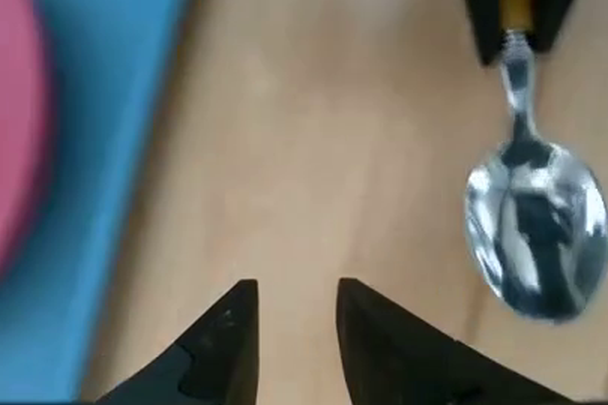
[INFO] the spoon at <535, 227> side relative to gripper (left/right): right
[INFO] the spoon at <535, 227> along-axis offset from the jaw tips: 3.6 cm
